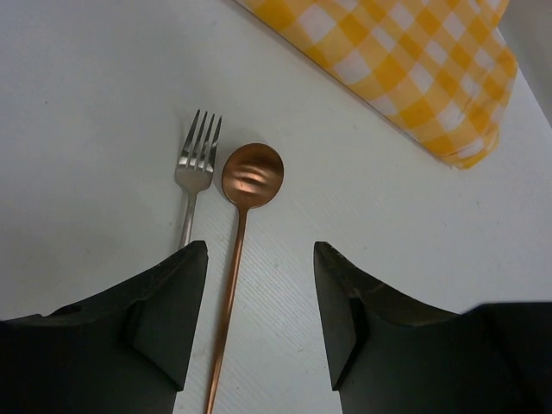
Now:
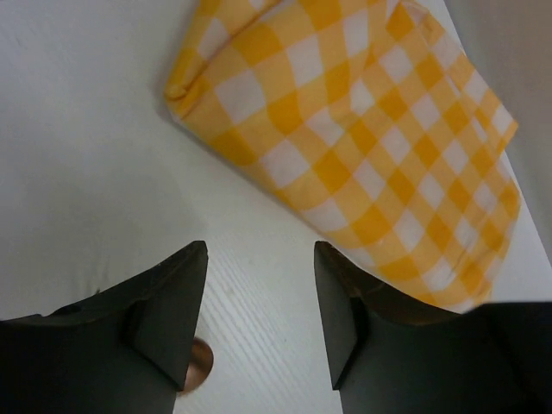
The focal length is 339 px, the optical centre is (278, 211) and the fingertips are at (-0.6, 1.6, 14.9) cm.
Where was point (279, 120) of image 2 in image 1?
out of view
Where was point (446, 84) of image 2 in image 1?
out of view
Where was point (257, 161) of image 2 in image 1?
[295, 21]
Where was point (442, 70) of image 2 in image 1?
out of view
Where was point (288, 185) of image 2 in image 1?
[321, 40]
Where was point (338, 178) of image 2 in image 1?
[359, 34]
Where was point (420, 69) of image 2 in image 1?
out of view
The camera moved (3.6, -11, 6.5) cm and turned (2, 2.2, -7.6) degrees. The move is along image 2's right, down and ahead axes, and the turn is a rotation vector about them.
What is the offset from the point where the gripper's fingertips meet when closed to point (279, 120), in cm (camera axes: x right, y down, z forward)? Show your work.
Match in image 1: out of view, so can't triangulate
Depth ≈ 21.3 cm
Right of the camera = (x - centre x) * depth / focal length = (279 - 278) * 21.3 / 339 = 0.1 cm
Down from the camera = (y - centre y) * depth / focal length = (120 - 211) * 21.3 / 339 = -5.7 cm
Offset = (right, down, depth) - fingertips = (0.1, -5.7, 21.3) - (-0.6, 1.6, 14.9) = (0.7, -7.3, 6.4) cm
Between the fingers? no
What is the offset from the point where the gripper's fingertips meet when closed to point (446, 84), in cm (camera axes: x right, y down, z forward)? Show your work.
Match in image 1: out of view, so can't triangulate
Depth ≈ 30.6 cm
Right of the camera ≈ 15.4 cm
Down from the camera ≈ -11.6 cm
Offset = (right, down, depth) - fingertips = (15.4, -11.6, 30.6) - (-0.6, 1.6, 14.9) = (16.0, -13.2, 15.7) cm
Between the fingers? no
